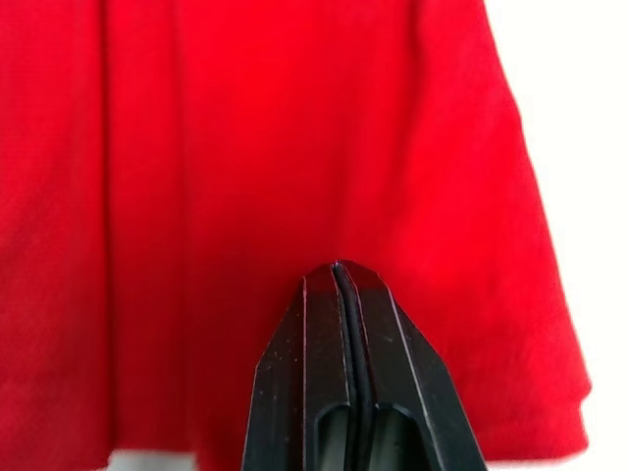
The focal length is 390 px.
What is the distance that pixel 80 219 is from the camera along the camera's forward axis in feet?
0.299

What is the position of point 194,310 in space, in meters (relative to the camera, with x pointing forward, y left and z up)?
(0.091, 0.028, -0.018)

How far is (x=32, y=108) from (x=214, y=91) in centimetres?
4.5

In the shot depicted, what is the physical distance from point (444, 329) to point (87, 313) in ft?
0.268

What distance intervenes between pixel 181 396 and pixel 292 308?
36 mm

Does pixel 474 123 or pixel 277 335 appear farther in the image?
pixel 474 123

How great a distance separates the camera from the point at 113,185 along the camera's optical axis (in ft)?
0.313

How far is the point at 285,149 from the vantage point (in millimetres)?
100

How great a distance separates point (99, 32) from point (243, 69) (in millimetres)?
40

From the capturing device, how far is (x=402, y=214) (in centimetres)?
9.7

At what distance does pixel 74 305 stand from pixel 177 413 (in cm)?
3.4

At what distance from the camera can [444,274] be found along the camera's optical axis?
3.65 inches

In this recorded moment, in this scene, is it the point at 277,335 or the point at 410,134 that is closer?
the point at 277,335

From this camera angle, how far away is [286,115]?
101 millimetres

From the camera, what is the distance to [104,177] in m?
0.096

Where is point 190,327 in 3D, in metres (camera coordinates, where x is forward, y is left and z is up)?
(0.090, 0.029, -0.022)

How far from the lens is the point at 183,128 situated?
0.099m

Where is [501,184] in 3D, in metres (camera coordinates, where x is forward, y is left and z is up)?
(0.097, -0.047, 0.012)

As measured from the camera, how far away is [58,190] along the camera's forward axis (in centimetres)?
9.1

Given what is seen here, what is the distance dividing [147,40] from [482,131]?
3.63 inches
